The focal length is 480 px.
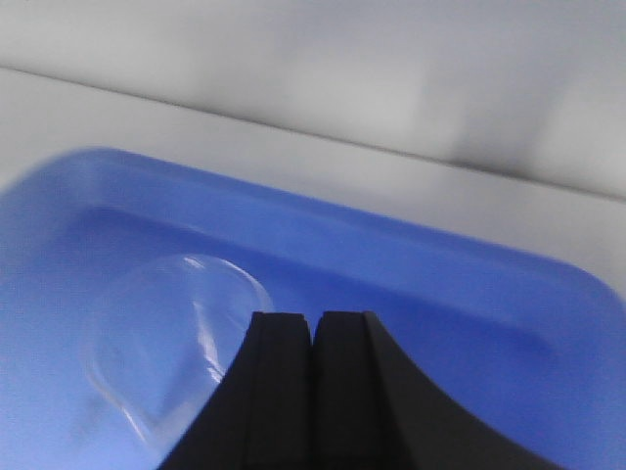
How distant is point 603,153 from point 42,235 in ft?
1.107

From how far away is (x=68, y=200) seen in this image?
11.53 inches

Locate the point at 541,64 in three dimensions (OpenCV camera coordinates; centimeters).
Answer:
(12.4, -8.4, 26.3)

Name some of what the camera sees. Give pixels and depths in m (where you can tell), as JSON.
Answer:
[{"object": "tray", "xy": [460, 295], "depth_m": 0.234}, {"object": "beaker", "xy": [161, 334]}]

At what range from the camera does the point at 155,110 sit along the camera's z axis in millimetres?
408

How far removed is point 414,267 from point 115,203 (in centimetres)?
18.5

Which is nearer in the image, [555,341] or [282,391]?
[282,391]

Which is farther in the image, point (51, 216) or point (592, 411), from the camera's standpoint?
point (51, 216)

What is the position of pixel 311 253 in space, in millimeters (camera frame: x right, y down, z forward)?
(0, 18, 254)

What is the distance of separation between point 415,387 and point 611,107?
10.55 inches

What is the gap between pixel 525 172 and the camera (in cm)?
31.9

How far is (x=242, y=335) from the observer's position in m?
0.233

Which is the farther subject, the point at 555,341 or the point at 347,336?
the point at 555,341

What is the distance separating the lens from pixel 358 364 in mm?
88

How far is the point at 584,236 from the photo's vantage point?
288 millimetres

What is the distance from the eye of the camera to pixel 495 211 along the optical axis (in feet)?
1.003

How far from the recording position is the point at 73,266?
273 mm

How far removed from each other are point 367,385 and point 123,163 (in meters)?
0.233
